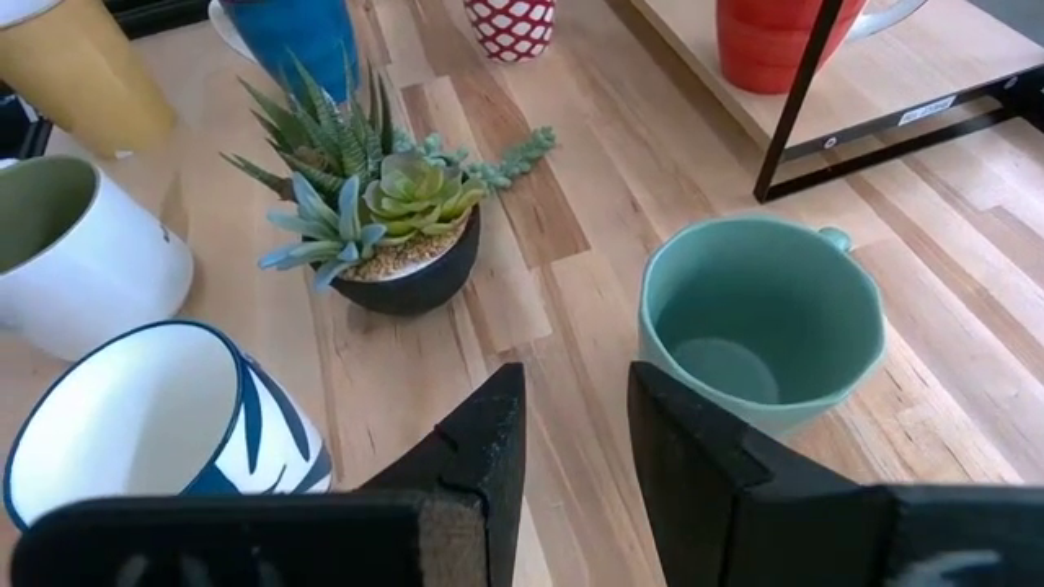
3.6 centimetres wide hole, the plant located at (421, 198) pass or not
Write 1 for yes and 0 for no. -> 0
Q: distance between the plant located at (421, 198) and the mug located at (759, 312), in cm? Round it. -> 18 centimetres
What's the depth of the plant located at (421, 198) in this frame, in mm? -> 279 millimetres
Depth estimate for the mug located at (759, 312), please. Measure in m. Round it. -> 0.26 metres
